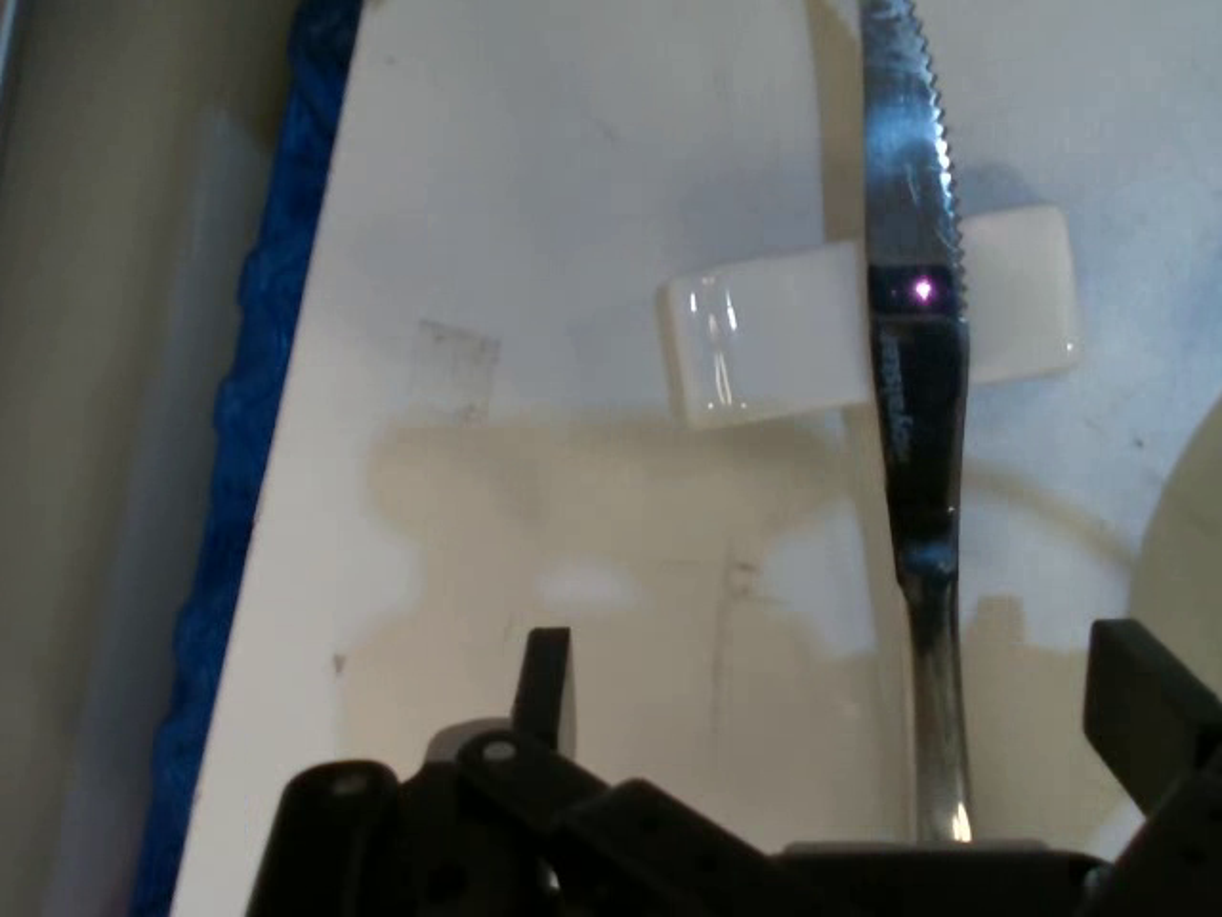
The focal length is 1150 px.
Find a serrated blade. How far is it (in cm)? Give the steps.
Position in the image: (909, 180)
Opposite edges: (866, 156), (948, 153)
Span in the image = √((948 - 866)² + (156 - 153)²) = 82 px
Physical span ≈ 1.5 cm
Depth = focal length × physical span / span in the image = 1150 × 1.5 / 82 = 21.0 cm
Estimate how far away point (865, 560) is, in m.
0.234
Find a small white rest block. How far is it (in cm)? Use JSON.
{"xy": [766, 335], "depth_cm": 22.2}
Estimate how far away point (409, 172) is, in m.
0.252
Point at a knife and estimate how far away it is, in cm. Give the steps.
Position in the image: (913, 258)
Opposite edges: (881, 422), (963, 418)
Span in the image = √((963 - 881)² + (422 - 418)²) = 82 px
Physical span ≈ 1.5 cm
Depth = focal length × physical span / span in the image = 1150 × 1.5 / 82 = 21.0 cm
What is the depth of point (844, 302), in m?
0.219
